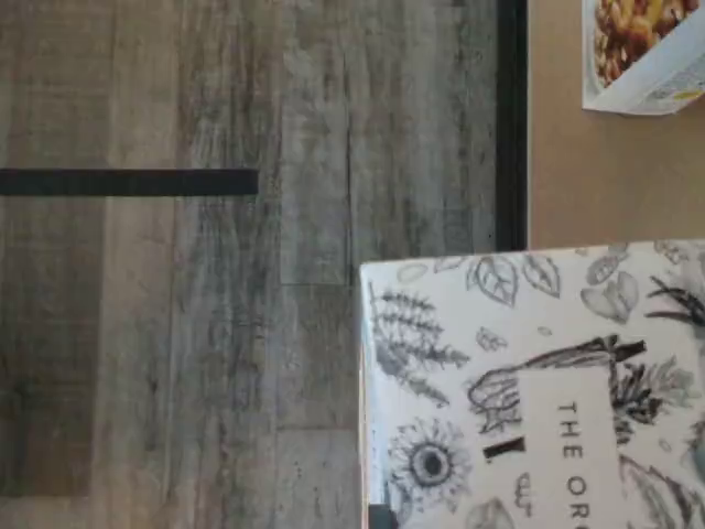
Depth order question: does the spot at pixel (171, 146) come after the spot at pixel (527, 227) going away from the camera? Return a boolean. true
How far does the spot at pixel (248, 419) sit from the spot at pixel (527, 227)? 8.6 inches
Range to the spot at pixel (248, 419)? 17.5 inches
